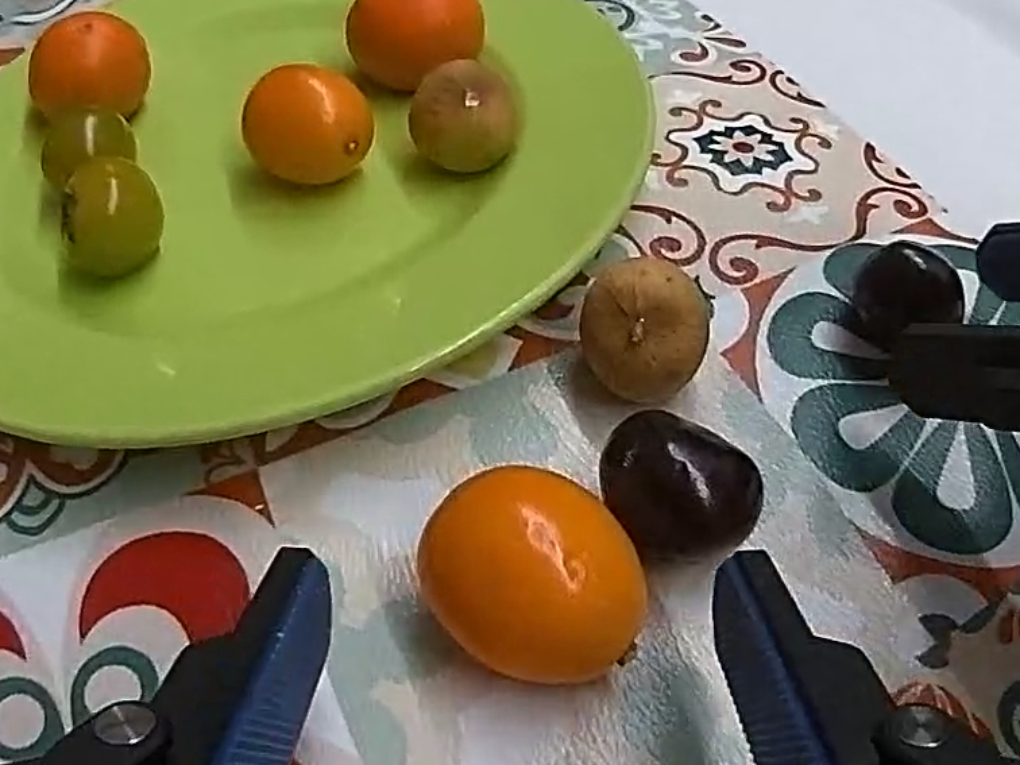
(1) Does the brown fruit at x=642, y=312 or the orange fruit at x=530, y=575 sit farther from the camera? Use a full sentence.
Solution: Measured from the camera, the farther of the brown fruit at x=642, y=312 and the orange fruit at x=530, y=575 is the brown fruit.
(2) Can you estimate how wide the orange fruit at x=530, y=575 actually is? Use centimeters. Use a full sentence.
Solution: The orange fruit at x=530, y=575 is roughly 3.7 centimeters across.
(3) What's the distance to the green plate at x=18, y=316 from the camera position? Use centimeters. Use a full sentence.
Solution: Along the camera's viewing axis, the green plate at x=18, y=316 is 17.0 centimeters out.
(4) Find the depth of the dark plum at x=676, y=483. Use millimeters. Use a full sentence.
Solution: The distance from the camera to the dark plum at x=676, y=483 is 129 millimeters.
